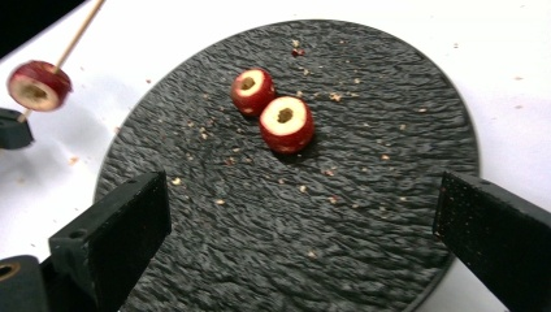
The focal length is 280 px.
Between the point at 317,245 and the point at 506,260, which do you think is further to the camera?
the point at 317,245

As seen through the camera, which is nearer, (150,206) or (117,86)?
(150,206)

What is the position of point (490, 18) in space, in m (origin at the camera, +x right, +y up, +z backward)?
(0.143, 0.091, -0.186)

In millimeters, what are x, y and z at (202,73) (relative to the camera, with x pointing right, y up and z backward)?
(-55, 62, -212)

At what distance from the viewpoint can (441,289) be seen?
0.390 feet

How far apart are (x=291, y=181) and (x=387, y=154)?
0.052m

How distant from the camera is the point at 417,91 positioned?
0.494 feet

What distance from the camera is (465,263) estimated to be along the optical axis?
0.078 metres

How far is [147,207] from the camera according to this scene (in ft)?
0.256

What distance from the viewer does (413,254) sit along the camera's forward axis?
0.111 meters

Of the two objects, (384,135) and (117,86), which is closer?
(384,135)

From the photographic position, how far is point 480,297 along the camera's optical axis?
11.4cm

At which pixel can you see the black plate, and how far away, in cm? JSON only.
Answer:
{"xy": [390, 215], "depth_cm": 12.6}

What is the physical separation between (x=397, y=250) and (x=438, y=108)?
75 millimetres

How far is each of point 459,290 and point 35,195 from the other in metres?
0.285

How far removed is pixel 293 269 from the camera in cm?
12.6

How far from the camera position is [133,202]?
0.072 m

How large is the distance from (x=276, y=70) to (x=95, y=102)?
183 mm
